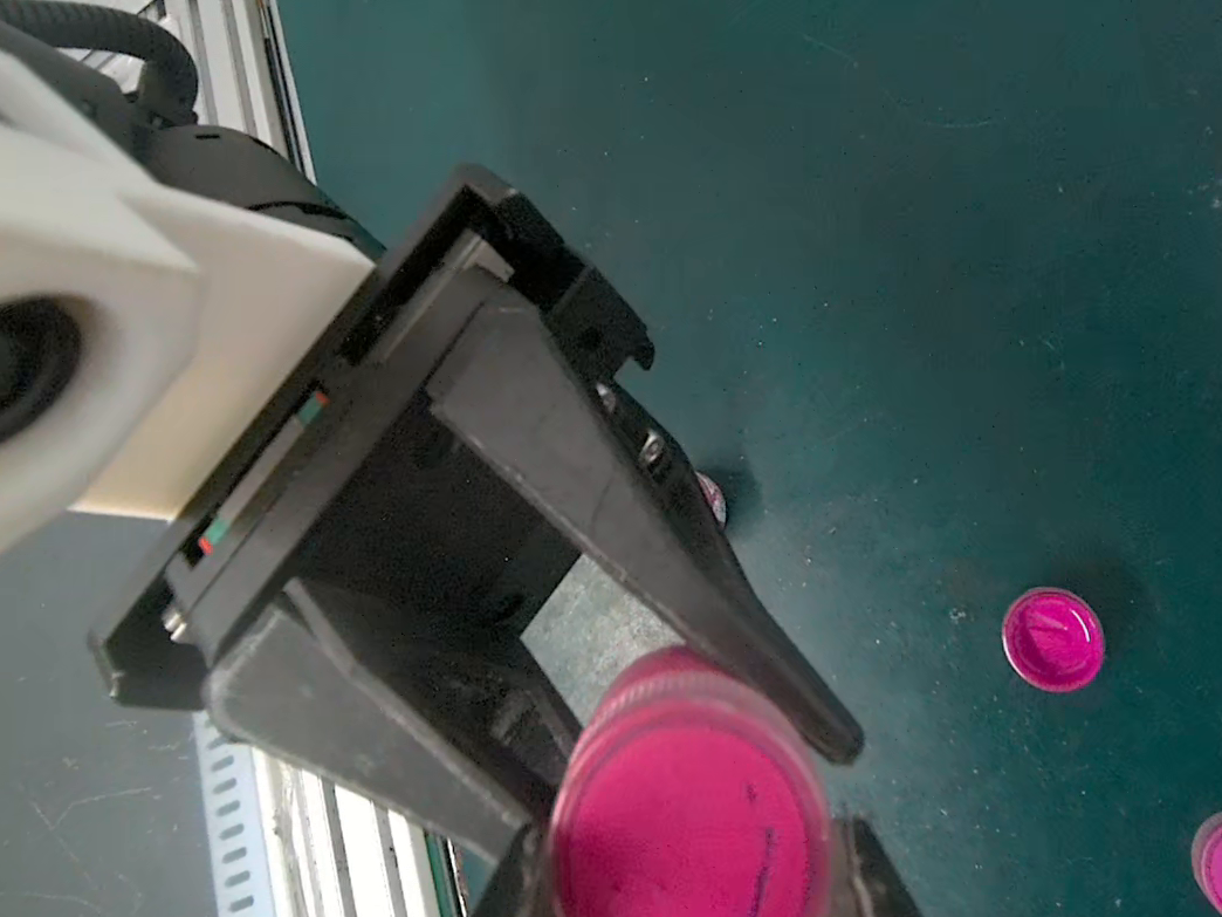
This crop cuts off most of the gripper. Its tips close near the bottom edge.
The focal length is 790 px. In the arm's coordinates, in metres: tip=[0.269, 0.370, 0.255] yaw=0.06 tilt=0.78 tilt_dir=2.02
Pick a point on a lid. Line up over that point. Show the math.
Lid: pixel (692, 866)
Spot straight below the gripper: (678, 869)
Error right in the image ≈ 0.005 m
Error up in the image ≈ 0.002 m
Image right, in the arm's axes = (cos(yaw), sin(yaw)) = (cos(0.06), sin(0.06)) = (0.998, 0.060)
Image up, in the arm's axes = (-sin(yaw), cos(yaw)) = (-0.060, 0.998)
Move = error right × image right + error up × image up = 0.005 × (0.998, 0.060) + 0.002 × (-0.060, 0.998) = (0.005, 0.002) m
New position = tip + move = (0.269, 0.370) + (0.005, 0.002) = (0.274, 0.372) m
Length of the move = √(0.005² + 0.002²) = 0.005 m
Already lined up (within 0.02 m)? 0.005 < 0.02, so yes
